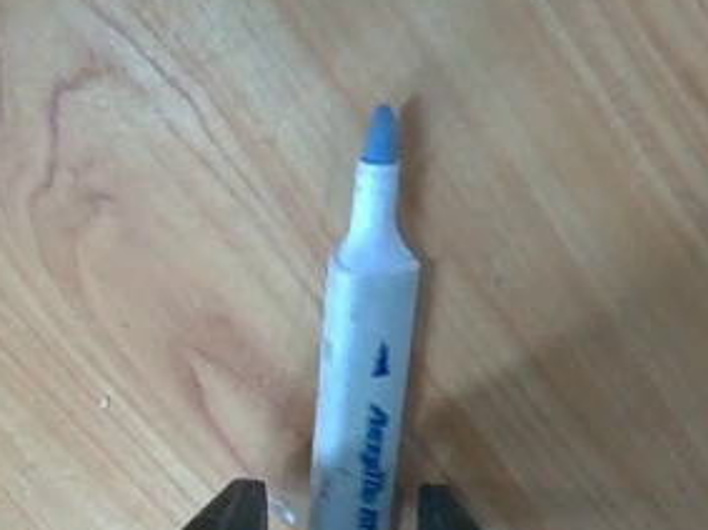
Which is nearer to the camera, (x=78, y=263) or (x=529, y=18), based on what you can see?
(x=529, y=18)

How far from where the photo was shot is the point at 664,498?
136mm

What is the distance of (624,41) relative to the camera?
0.398 feet

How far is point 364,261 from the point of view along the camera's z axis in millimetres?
133

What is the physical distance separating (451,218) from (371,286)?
0.014 meters

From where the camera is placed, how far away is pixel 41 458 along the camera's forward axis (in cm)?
16.8

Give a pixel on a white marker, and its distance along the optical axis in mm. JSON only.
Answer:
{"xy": [361, 461], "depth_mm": 141}

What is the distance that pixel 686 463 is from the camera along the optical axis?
0.134m

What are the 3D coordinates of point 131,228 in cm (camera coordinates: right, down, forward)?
(-3.3, -0.5, 14.9)

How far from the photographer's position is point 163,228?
0.484 ft

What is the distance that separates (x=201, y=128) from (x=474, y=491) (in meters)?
0.067

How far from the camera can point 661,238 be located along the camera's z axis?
126mm

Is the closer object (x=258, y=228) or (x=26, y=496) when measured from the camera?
(x=258, y=228)

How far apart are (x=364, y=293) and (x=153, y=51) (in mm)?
45

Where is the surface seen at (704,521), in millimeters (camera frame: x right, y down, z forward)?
(51, 37, 135)

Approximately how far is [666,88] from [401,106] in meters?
0.034

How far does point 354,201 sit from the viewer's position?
0.433 ft
